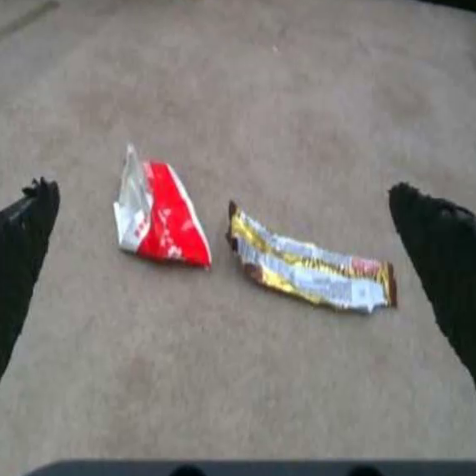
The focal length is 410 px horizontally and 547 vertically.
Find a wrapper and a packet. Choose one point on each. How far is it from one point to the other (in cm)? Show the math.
Wrapper: pixel (309, 270), depth ≈ 46.7 cm
Packet: pixel (163, 217), depth ≈ 48.1 cm
Gap across the image ≈ 17.4 cm
Depth gap = 48.1 - 46.7 = 1.4 cm
Total distance = sqrt(gap across the image^2 + depth gap^2) = sqrt(17.4^2 + 1.4^2) = 17.5 cm
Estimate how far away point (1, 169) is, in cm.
57.0
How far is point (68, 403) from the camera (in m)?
0.361
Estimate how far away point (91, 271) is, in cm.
46.0
